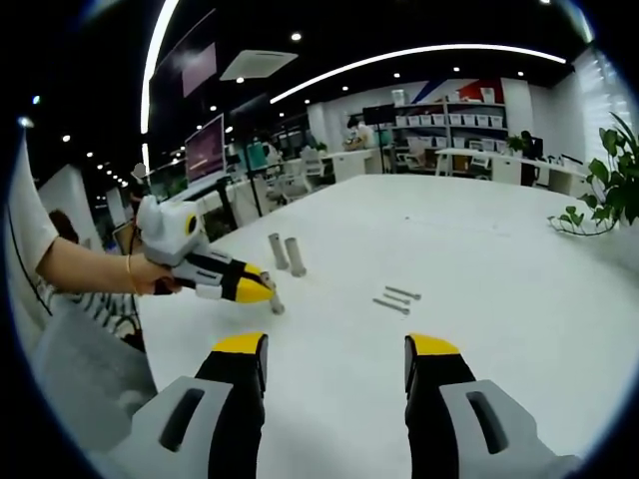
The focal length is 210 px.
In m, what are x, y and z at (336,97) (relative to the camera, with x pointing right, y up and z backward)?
(0.226, 4.331, -5.164)

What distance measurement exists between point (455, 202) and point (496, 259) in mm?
329

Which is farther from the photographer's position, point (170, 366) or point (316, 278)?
point (316, 278)

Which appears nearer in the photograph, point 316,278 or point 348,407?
point 348,407

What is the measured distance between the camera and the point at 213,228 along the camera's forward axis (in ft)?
6.920

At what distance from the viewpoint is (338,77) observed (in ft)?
14.068

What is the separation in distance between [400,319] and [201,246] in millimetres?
277

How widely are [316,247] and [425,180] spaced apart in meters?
0.692

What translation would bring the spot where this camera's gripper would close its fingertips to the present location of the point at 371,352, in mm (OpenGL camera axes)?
(40, -51, -71)

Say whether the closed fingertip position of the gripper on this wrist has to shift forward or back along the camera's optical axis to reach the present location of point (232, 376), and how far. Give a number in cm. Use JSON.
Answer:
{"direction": "back", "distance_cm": 6.0}

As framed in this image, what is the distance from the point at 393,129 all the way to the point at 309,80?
2.436m

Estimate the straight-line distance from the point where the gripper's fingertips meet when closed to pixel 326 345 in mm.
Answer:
103

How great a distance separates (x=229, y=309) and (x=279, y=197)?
214.4 centimetres

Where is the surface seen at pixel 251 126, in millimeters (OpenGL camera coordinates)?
(-727, 1097, -1656)

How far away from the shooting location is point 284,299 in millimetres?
300

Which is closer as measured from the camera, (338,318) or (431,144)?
(338,318)

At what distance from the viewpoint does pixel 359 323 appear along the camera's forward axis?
237 mm

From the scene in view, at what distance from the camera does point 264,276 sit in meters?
0.253

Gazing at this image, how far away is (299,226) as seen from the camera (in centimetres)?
57.2

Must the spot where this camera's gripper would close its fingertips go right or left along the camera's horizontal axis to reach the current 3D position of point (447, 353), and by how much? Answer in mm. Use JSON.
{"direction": "right", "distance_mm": 48}

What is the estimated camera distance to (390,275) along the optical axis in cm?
30.8

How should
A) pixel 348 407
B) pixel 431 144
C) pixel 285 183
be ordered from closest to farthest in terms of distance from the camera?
1. pixel 348 407
2. pixel 285 183
3. pixel 431 144

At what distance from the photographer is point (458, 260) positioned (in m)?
0.303

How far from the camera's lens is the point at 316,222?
574mm

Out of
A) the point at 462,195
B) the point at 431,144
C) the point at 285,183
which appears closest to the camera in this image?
the point at 462,195

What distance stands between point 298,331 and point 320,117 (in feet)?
21.299

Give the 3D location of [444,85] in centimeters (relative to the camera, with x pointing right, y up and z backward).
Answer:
(282.8, 389.3, -350.3)
